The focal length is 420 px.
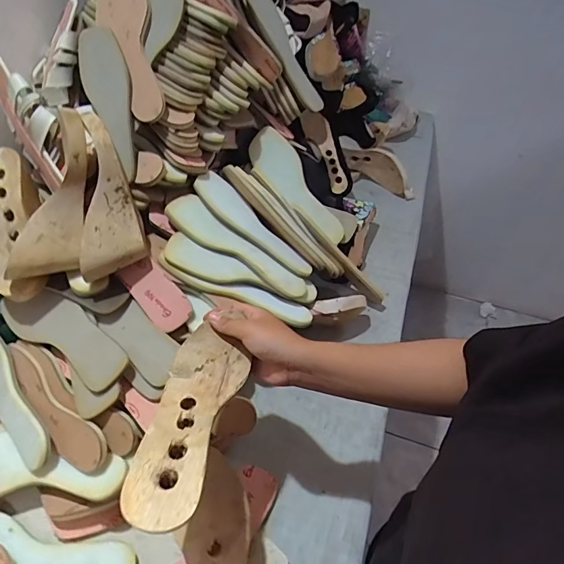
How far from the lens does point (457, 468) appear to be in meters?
0.268

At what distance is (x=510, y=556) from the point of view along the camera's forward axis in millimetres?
210

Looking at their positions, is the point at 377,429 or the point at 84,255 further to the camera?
the point at 377,429

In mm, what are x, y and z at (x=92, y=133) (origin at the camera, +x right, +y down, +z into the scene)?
(-241, -190, 530)

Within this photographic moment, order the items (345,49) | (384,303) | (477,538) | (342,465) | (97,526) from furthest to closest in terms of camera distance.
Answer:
1. (345,49)
2. (384,303)
3. (342,465)
4. (97,526)
5. (477,538)

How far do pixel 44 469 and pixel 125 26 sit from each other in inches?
23.55

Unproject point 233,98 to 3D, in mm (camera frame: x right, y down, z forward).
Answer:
(-77, -293, 664)

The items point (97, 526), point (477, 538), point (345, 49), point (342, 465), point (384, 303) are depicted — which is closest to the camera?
point (477, 538)

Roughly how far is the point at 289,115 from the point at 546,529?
736mm

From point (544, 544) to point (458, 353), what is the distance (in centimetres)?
22.7

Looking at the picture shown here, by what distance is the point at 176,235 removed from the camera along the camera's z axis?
0.612 m

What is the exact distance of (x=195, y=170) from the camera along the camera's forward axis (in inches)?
25.51

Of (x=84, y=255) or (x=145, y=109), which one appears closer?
(x=84, y=255)

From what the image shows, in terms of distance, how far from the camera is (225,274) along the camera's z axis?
24.95 inches

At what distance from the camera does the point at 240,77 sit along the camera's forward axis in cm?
66.0

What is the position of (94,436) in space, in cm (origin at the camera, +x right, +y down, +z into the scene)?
(-22.1, 18.2, 48.9)

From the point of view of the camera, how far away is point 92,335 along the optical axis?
1.802ft

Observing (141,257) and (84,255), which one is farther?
(141,257)

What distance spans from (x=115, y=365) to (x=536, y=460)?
456 mm

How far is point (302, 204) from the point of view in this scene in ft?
2.408

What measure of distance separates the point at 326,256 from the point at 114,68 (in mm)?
425

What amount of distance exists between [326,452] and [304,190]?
1.437 ft

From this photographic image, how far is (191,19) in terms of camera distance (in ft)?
2.010
